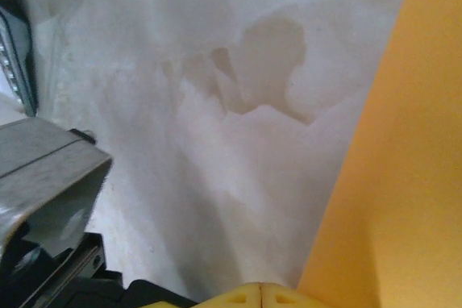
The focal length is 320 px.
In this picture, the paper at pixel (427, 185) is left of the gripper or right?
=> With the gripper as reference, the paper at pixel (427, 185) sits to the right.
